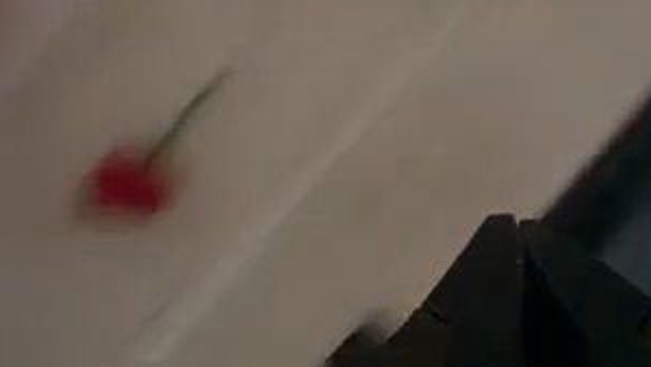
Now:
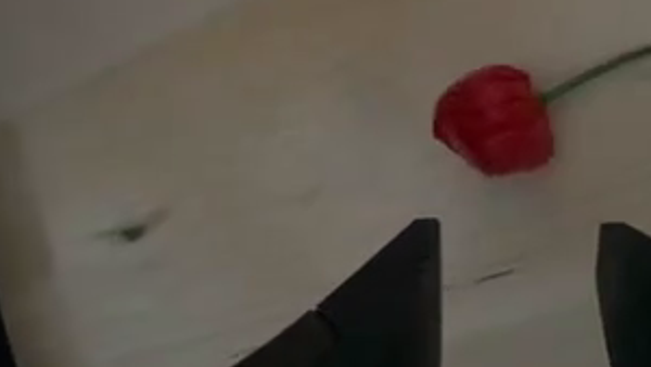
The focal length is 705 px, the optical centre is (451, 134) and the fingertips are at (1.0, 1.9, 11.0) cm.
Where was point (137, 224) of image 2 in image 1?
out of view
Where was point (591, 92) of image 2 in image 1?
[178, 139]
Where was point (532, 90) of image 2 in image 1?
[138, 155]
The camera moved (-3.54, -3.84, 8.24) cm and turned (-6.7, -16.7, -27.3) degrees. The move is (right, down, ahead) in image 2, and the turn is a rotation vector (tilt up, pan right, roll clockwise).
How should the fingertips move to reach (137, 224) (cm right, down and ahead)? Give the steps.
Match in image 1: out of view, so can't triangulate
Depth by eye ≈ 18.7 cm
Right of the camera = (x − centre x) × depth ÷ focal length = (137 − 451) × 18.7 ÷ 705 = -8.3 cm
Down from the camera = (y − centre y) × depth ÷ focal length = (224 − 134) × 18.7 ÷ 705 = 2.4 cm
Offset = (right, down, depth) − fingertips = (-8.3, 2.4, 18.7) − (1.0, 1.9, 11.0) = (-9.3, 0.5, 7.7) cm
Would the fingertips close on that exact spot? no
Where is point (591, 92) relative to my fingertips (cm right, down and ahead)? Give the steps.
Match in image 1: (178, 139)
Lens distortion: small
With the camera's turn undone = (178, 139) rotated by (6.7, 16.7, 27.3) degrees = (432, -12)
Shift in x = 432 − 591 = -159 px
Pixels from centre = 432 − 451 = -19 px
Depth = (focal length × move right − pixels from centre × move ahead) ÷ shift = (705 × (-3.54) − (-19) × 8.24) ÷ (-159) = (-2495.7 − (-156.56)) ÷ (-159) = -2339.14 ÷ (-159) = 14.7 cm
Right of the camera = (x − centre x) × depth ÷ focal length = (591 − 451) × 14.7 ÷ 705 = 2.9 cm
Down from the camera = (y − centre y) × depth ÷ focal length = (92 − 134) × 14.7 ÷ 705 = -0.9 cm
Offset = (right, down, depth) − fingertips = (2.9, -0.9, 14.7) − (1.0, 1.9, 11.0) = (1.9, -2.8, 3.7) cm
Would the fingertips close on that exact spot? no
